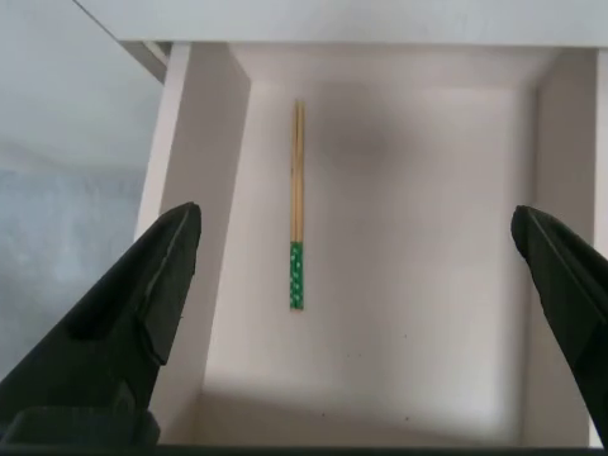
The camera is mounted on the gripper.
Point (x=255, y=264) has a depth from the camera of forty-seven centimetres.
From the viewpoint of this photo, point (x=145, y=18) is twenty-nine centimetres away.
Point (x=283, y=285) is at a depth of forty-six centimetres.
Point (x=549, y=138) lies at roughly thirty-seven centimetres from the camera.
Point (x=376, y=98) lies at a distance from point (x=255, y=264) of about twenty-three centimetres.
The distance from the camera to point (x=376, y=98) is forty-seven centimetres.
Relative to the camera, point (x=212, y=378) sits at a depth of forty-five centimetres.
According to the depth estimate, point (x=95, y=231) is ninety-seven centimetres from the camera.
